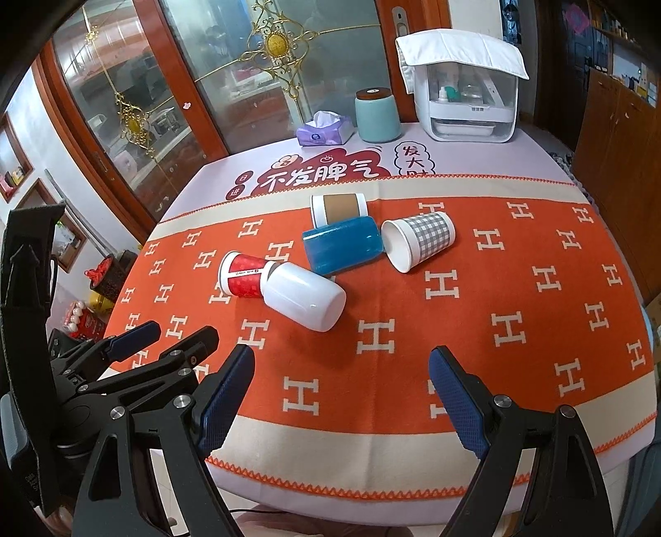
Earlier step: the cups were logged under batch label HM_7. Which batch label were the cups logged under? The cups were logged under batch label HM_7.
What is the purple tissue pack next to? It is next to the teal canister with a dark lid.
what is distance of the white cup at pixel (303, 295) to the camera 300 millimetres
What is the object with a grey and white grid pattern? A checked paper cup.
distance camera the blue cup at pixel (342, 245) 340 millimetres
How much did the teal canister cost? I can't tell its price from the photo.
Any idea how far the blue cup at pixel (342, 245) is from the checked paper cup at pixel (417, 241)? 100 millimetres
